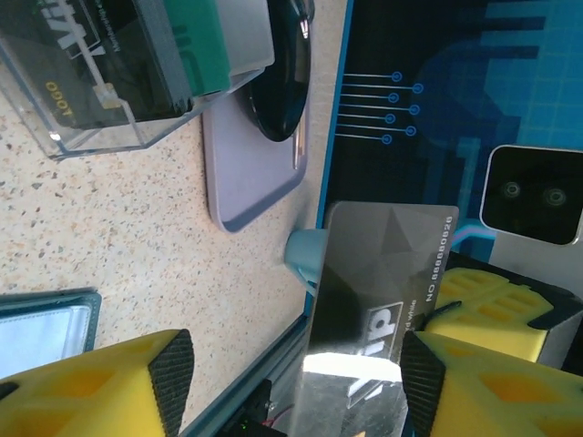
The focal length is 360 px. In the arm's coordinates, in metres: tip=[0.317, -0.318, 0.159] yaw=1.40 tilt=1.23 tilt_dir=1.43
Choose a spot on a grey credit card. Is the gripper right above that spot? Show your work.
Grey credit card: pixel (383, 274)
Going straight down, the gripper lands at: (296, 348)
Gap right in the image ≈ 0.020 m
Gap up in the image ≈ 0.015 m
Image right, in the arm's axes = (cos(yaw), sin(yaw)) = (cos(1.40), sin(1.40)) = (0.170, 0.985)
Image up, in the arm's axes = (-sin(yaw), cos(yaw)) = (-0.985, 0.170)
Move = gap right * image right + gap up * image up = 0.020 * (0.170, 0.985) + 0.015 * (-0.985, 0.170) = (-0.011, 0.022) m
Goal = tip + move = (0.317, -0.318) + (-0.011, 0.022) = (0.306, -0.296) m
Length of the move = sqrt((-0.011)^2 + 0.022^2) = 0.025 m
Lined up (within 0.02 m)? 0.025 >= 0.02, so no
